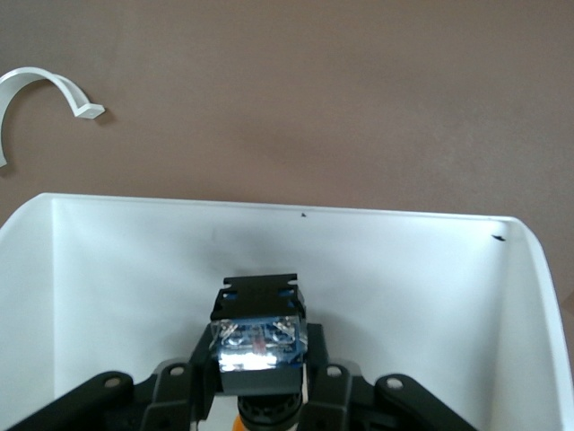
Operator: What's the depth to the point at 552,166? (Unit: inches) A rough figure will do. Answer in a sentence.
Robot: In this image, the depth of the point at 552,166 is roughly 13 in.
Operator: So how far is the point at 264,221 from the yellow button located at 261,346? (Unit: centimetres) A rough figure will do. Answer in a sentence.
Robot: From the point at 264,221 to the yellow button located at 261,346 it is 5 cm.
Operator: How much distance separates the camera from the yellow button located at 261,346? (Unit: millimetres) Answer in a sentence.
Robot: The camera is separated from the yellow button located at 261,346 by 132 mm.
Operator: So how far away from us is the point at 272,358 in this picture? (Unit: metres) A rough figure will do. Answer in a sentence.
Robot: Seen from the camera, the point at 272,358 lies at a depth of 0.13 m.
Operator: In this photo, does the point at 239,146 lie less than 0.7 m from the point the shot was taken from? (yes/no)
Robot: yes
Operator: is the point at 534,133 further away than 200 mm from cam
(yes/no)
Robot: yes
